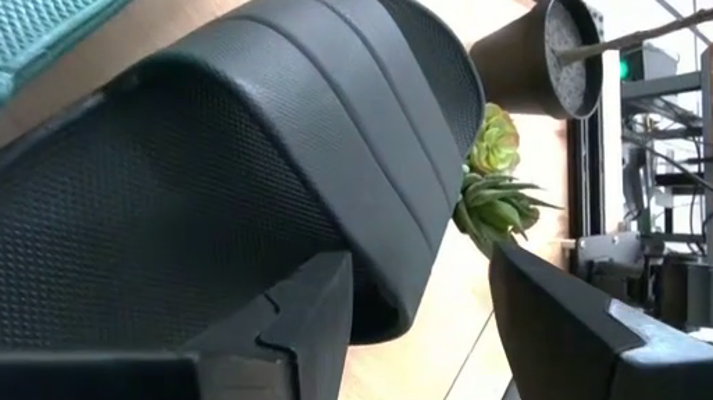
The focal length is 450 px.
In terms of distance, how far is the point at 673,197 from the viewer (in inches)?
93.93

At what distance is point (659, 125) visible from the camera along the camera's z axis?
7.397ft

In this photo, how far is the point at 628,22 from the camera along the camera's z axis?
2797mm

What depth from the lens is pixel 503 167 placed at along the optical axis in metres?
0.368

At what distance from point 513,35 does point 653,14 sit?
3.615 meters

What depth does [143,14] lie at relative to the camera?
0.274 m

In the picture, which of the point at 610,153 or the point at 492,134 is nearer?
the point at 492,134

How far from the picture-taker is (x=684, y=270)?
1.597ft

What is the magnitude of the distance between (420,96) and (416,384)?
33.2 cm

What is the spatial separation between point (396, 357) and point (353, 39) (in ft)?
1.069

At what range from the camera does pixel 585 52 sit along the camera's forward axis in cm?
40.8

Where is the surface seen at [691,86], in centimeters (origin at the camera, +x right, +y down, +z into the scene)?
(112.3, -37.9, 140.5)

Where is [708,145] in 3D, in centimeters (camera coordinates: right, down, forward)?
(114.3, -17.7, 136.5)

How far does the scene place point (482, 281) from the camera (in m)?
0.474

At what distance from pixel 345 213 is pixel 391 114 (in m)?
0.038

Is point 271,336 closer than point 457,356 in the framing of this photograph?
Yes

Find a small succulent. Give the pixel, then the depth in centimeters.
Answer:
(489, 188), 34.5 centimeters

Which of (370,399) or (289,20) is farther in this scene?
(370,399)
